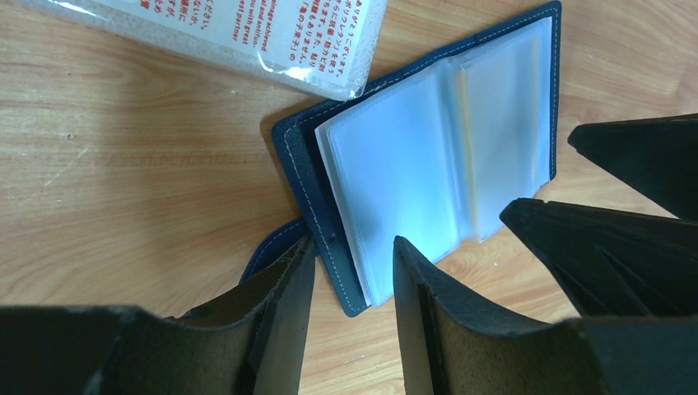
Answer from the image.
The extra depth of the spot at (465, 311) over the spot at (471, 332) is 0.023 metres.
The pink-and-white packet at (248, 33) appears at a camera distance of 0.088 metres.
The direct distance between the spot at (551, 174) and the pink-and-white packet at (248, 33) works out to 0.204 metres.
